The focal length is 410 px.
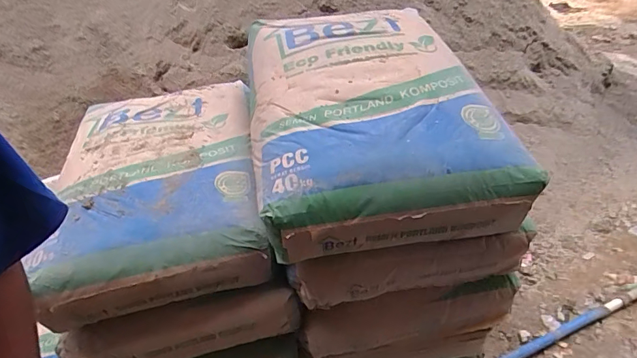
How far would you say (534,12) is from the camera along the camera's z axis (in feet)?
5.202

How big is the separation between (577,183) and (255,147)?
4.210 ft

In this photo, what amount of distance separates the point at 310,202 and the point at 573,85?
1.563 m

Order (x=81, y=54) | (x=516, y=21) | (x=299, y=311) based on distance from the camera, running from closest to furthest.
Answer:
1. (x=299, y=311)
2. (x=81, y=54)
3. (x=516, y=21)

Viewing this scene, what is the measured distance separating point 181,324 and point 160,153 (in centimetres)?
27.4

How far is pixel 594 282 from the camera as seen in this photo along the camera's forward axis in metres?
1.150

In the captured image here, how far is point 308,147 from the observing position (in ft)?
1.773

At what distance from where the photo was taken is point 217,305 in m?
0.604

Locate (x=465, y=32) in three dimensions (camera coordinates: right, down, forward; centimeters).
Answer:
(52.3, -52.3, 146.1)

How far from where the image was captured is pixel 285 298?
613 millimetres

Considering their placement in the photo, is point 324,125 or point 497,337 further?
point 497,337

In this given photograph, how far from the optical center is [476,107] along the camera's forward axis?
57.5cm

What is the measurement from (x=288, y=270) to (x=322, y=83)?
283mm

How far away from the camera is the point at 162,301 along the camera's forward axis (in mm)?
574

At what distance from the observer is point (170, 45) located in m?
1.380

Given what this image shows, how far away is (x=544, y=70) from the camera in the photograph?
1.563 metres

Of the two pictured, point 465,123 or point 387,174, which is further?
point 465,123

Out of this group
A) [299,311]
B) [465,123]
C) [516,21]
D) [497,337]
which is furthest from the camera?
[516,21]

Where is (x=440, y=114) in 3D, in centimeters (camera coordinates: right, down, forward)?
(17.0, -9.0, 57.4)

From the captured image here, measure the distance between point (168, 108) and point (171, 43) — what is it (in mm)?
658

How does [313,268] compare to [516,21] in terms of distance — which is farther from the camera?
[516,21]

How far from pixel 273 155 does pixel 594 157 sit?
1403 millimetres

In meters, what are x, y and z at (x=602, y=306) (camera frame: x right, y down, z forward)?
(0.748, 0.337, 1.081)
